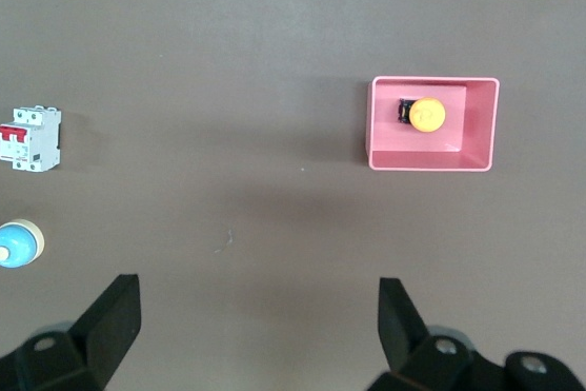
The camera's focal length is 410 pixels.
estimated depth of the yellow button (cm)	45.3
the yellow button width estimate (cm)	4.0
